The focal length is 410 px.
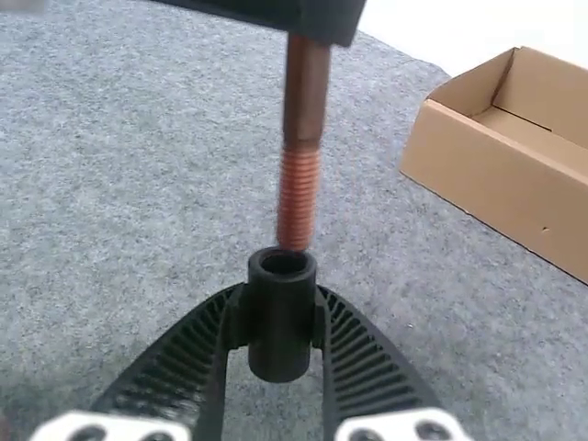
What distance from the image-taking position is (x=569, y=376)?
23.6 cm

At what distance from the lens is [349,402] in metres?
0.083

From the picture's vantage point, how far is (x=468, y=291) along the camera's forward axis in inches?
10.64

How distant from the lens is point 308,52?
90 mm

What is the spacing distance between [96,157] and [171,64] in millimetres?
165

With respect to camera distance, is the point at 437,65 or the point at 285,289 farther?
the point at 437,65

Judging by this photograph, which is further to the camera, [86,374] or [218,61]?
[218,61]

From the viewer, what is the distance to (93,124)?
1.140 ft

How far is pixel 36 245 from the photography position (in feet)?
0.836

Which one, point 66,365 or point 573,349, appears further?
point 573,349

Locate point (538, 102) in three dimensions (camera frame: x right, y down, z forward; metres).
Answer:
(0.236, -0.118, 0.416)

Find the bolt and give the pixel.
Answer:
(302, 156)

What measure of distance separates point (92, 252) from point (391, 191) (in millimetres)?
219

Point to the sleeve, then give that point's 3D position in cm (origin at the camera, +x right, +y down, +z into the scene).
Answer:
(277, 325), at (-0.7, 3.0, 11.8)

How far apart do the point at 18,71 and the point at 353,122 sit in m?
0.322

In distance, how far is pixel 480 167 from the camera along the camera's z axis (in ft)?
0.977

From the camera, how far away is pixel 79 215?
276 mm

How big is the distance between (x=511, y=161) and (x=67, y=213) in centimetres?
29.8

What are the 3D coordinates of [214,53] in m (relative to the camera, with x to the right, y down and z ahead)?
(-0.099, -0.187, 0.465)
